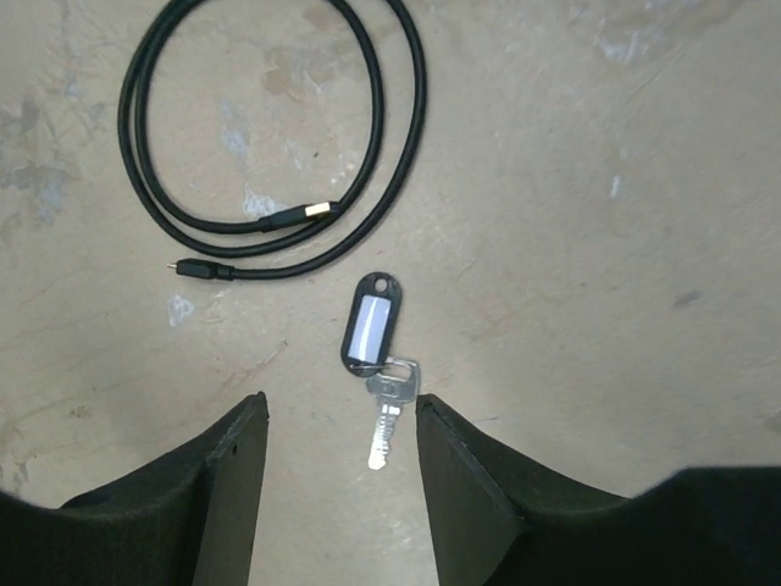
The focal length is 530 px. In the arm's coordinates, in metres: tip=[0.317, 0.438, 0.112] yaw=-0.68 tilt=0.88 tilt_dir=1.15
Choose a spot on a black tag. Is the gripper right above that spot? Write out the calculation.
Black tag: pixel (371, 325)
Where the gripper would land: (407, 363)
Error right in the picture ≈ -0.016 m
Error up in the picture ≈ 0.017 m
Picture right, in the arm's axes = (cos(yaw), sin(yaw)) = (cos(-0.68), sin(-0.68)) = (0.778, -0.629)
Picture up, in the arm's axes = (-sin(yaw), cos(yaw)) = (0.629, 0.778)
Move = error right · picture right + error up · picture up = -0.016 · (0.778, -0.629) + 0.017 · (0.629, 0.778) = (-0.002, 0.023) m
New position = tip + move = (0.317, 0.438) + (-0.002, 0.023) = (0.315, 0.461) m
Distance to move = √((-0.002)² + 0.023²) = 0.023 m
Lined up (within 0.02 m)? 0.023 ≥ 0.02, so no
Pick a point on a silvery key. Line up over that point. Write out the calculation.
Silvery key: pixel (386, 418)
Where the gripper would land: (407, 363)
Error right in the picture ≈ -0.010 m
Error up in the picture ≈ -0.026 m
Picture right, in the arm's axes = (cos(yaw), sin(yaw)) = (cos(-0.68), sin(-0.68)) = (0.778, -0.629)
Picture up, in the arm's axes = (-sin(yaw), cos(yaw)) = (0.629, 0.778)
Move = error right · picture right + error up · picture up = -0.010 · (0.778, -0.629) + (-0.026) · (0.629, 0.778) = (-0.024, -0.014) m
New position = tip + move = (0.317, 0.438) + (-0.024, -0.014) = (0.293, 0.424) m
Distance to move = √((-0.024)² + (-0.014)²) = 0.028 m
Lined up already (within 0.02 m)? 0.028 ≥ 0.02, so no
